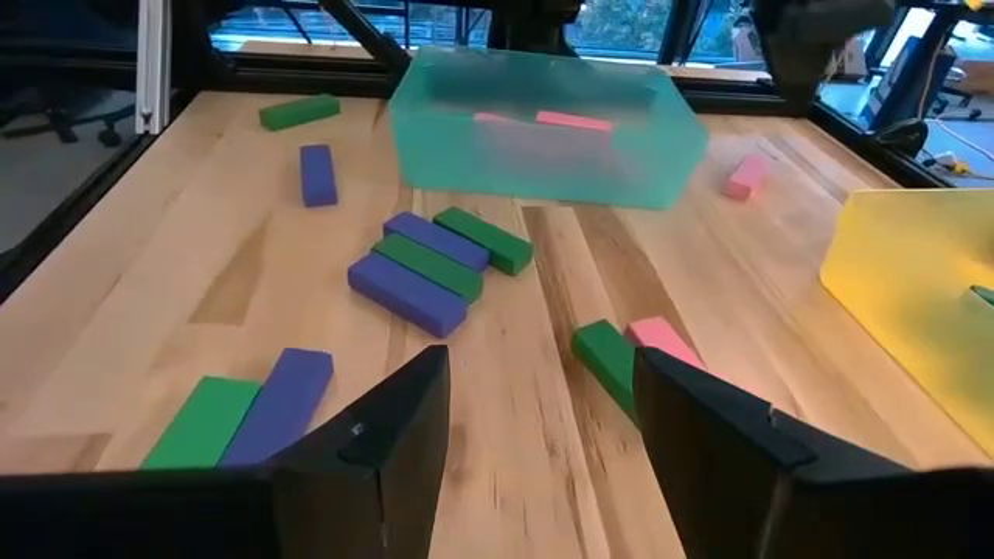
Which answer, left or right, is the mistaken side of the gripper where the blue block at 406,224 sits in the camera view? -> Right.
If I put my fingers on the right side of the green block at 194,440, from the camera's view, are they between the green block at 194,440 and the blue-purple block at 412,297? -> Yes.
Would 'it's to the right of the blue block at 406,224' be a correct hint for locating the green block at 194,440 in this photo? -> No.
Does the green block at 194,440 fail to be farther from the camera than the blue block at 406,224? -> Yes.
